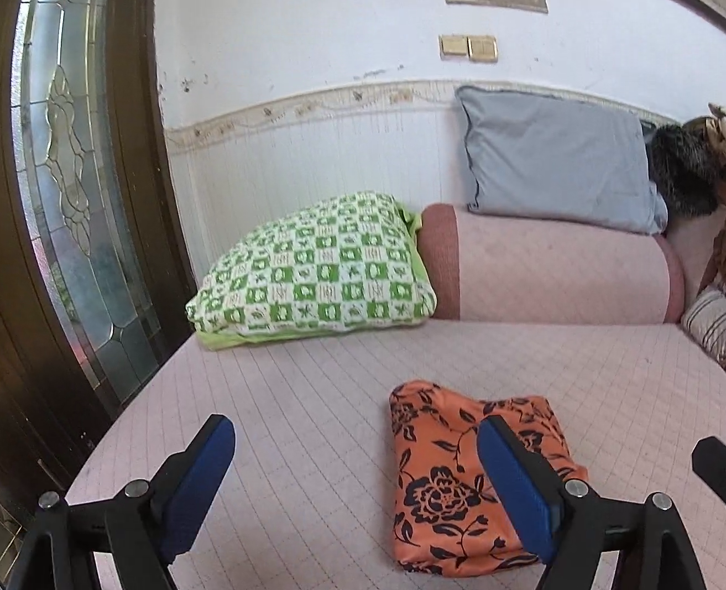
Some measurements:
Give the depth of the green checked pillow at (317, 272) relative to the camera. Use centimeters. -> ~67.6 centimeters
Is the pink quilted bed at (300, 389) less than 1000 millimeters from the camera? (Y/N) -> Y
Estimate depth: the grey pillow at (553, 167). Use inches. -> ~29.7 inches
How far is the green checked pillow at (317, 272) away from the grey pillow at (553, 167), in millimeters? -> ~674 millimeters
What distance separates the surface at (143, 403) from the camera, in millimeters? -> ~538 millimeters
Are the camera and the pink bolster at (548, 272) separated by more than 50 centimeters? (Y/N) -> Y
